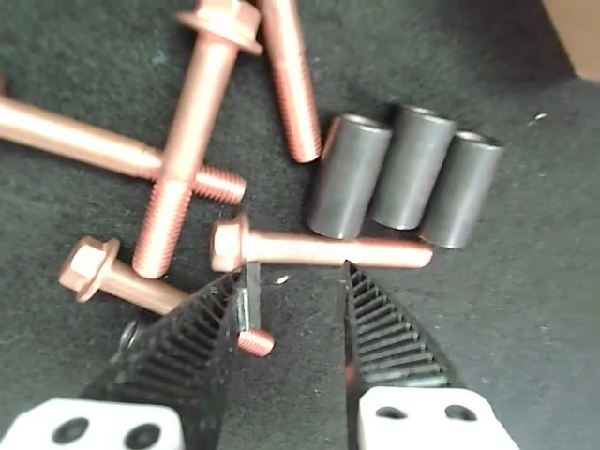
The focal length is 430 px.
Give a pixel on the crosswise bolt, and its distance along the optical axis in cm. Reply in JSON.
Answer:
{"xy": [319, 251], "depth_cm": 13.2}

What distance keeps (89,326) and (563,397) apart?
0.183 m

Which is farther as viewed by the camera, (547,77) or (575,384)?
(575,384)

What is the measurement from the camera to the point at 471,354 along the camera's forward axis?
0.527 feet

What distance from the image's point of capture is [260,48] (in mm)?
106

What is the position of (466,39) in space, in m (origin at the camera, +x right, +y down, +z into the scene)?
(0.046, -0.048, 0.114)

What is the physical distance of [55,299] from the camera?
0.455ft

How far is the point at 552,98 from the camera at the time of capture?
12.1 cm

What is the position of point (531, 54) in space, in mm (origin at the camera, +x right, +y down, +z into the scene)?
(65, -45, 116)

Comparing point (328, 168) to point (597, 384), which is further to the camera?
point (597, 384)

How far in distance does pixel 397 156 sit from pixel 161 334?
0.252 feet

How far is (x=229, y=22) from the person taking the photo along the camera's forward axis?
9.8cm

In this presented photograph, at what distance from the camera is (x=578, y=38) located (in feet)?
0.361

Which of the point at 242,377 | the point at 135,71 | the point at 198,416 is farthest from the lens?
the point at 242,377

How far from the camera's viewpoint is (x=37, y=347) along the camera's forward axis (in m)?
0.147

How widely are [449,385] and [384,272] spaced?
63mm

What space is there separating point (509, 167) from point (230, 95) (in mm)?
86

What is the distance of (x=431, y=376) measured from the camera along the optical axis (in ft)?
0.282
